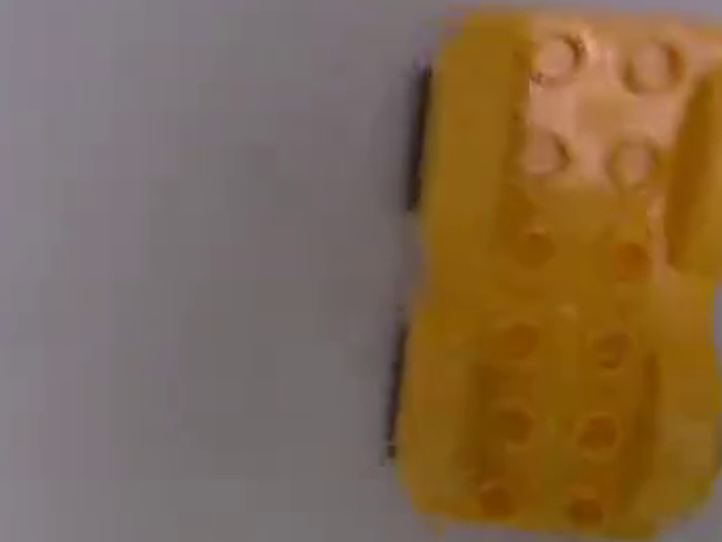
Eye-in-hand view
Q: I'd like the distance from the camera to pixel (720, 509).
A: 17.4 centimeters
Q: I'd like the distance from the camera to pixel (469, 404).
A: 14.4 centimeters
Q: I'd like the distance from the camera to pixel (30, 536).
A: 19.0 centimeters
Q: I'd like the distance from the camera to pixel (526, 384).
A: 14.5 centimeters
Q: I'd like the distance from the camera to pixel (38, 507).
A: 18.8 centimeters
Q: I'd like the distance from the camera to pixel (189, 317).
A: 17.4 centimeters
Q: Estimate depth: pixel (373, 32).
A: 15.7 centimeters
